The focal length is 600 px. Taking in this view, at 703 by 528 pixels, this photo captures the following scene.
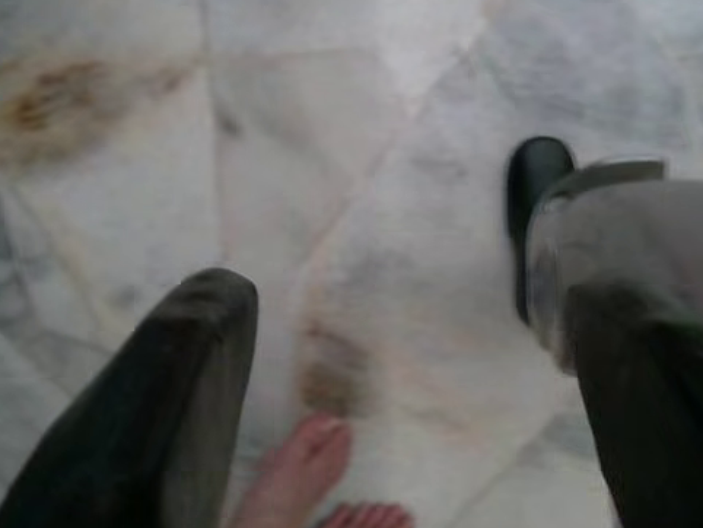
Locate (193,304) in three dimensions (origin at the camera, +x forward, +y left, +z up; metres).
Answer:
(0.082, 0.021, -0.005)

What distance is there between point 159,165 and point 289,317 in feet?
0.694

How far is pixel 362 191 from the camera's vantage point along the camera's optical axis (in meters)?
0.615

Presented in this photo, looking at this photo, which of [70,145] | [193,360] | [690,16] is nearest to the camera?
[193,360]

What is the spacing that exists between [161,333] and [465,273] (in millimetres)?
568

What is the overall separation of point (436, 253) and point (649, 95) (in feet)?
0.847

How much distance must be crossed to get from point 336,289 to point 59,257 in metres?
0.311

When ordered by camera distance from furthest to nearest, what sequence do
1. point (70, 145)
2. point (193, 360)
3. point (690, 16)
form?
point (70, 145) > point (690, 16) > point (193, 360)

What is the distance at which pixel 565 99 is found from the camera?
0.575 meters

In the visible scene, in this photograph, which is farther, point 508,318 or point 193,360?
point 508,318

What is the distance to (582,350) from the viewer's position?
3.78 inches

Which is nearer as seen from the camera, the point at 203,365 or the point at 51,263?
the point at 203,365

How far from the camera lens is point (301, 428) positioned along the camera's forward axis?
0.564 meters

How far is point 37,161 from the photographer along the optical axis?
0.647 m

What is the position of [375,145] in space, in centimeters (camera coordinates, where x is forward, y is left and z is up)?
(60.4, -2.5, 12.1)

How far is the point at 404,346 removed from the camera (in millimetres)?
649

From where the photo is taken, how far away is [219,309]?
3.23 inches

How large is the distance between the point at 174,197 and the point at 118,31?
175mm

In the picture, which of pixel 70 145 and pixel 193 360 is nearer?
pixel 193 360

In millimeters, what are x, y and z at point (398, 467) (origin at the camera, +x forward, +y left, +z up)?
(682, -54, -233)

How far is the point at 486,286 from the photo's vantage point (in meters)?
0.623

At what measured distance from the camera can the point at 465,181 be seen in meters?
0.602

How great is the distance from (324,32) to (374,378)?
0.367 meters
